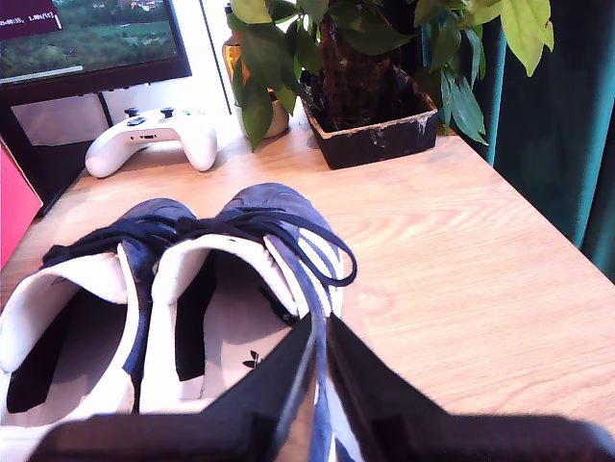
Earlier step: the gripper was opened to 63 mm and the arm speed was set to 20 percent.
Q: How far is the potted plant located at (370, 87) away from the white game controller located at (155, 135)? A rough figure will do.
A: I get 0.25 m.
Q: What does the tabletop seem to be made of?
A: Light wood or wood-look laminate
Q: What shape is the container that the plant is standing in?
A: It is a shallow rectangular tray-like pot.
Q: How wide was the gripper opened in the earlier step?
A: The gripper was opened to 63 mm.
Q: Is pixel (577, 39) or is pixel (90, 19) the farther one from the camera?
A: The farther one is pixel (577, 39).
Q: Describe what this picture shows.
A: A pair of blue and white sneakers sits on a light wooden table in front of the gripper, with a white game controller, a leafy potted plant, part of a screen and a teal curtain behind them.
